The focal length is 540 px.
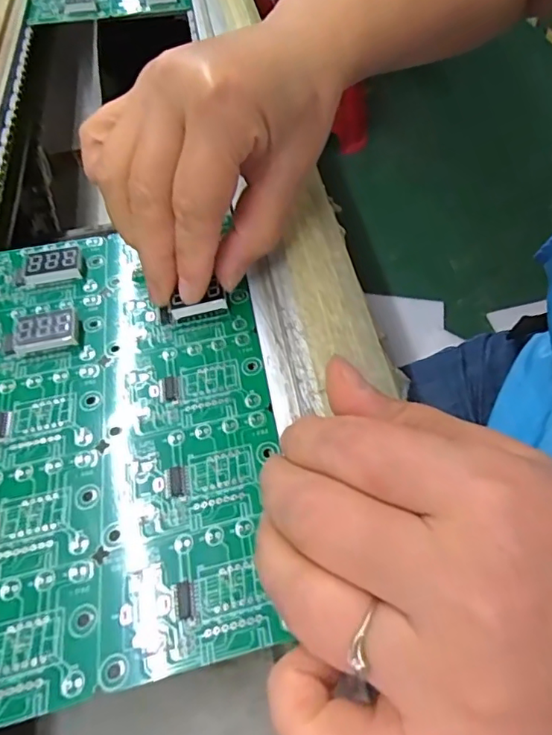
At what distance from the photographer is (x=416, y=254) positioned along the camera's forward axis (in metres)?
1.271

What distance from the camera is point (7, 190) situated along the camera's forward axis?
1.012 feet

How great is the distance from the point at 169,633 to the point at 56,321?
12.5cm

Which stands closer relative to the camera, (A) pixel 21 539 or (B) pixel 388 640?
(B) pixel 388 640

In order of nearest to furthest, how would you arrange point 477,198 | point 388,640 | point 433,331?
point 388,640
point 433,331
point 477,198

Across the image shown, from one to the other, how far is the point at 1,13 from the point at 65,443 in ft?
1.187

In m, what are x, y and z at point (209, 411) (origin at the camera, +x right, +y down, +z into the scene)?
(-0.024, 0.014, 0.216)

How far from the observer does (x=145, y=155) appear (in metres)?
0.195

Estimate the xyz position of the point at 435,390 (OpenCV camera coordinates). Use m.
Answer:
(0.123, 0.013, 0.408)

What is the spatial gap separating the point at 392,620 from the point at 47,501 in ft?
0.417

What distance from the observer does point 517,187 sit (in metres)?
1.340

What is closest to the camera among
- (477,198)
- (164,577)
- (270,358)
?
(164,577)

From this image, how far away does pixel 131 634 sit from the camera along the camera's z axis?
7.21 inches

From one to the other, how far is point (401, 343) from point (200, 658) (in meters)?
0.998

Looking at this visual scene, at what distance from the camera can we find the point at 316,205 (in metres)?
0.255

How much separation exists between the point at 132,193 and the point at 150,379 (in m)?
0.074

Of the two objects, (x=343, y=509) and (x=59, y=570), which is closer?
(x=343, y=509)

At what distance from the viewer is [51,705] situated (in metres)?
0.177

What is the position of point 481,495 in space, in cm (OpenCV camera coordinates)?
(4.8, 2.8, 12.8)

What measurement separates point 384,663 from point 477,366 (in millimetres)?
315

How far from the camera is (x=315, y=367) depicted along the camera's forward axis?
210 mm

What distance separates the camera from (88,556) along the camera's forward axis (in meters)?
0.195

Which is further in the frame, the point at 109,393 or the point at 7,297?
the point at 7,297
